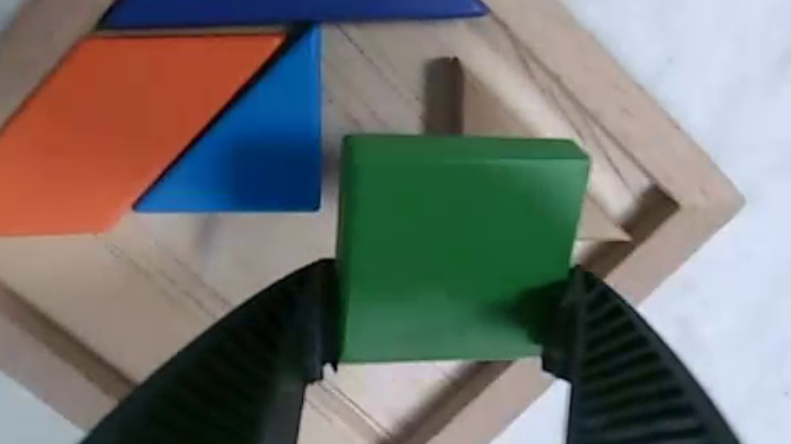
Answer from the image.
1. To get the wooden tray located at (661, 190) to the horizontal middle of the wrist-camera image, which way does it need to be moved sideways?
Left.
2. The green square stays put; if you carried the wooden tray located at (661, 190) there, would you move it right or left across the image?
Left.
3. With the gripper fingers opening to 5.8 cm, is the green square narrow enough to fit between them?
Yes.
